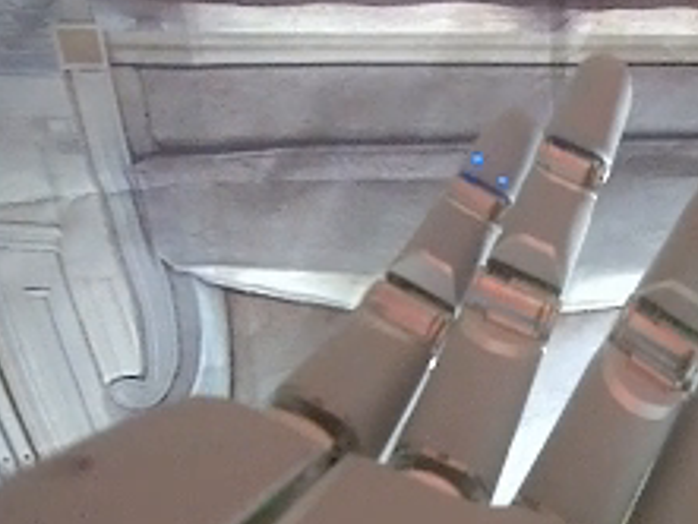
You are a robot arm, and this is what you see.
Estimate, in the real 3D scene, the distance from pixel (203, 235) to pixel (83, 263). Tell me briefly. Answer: Close to 3.2 inches.
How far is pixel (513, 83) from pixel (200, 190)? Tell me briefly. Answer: I get 8.9 inches.
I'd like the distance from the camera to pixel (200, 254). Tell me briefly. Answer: I'd say 22.4 inches.
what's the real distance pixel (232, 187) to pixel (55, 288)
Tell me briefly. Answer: About 5.5 inches apart.
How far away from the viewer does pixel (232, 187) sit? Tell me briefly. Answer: Its depth is about 21.6 inches.
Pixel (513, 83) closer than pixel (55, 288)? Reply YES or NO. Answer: YES
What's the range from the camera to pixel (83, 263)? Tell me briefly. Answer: 22.7 inches from the camera.
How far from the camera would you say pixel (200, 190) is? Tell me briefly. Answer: Estimated at 21.7 inches.
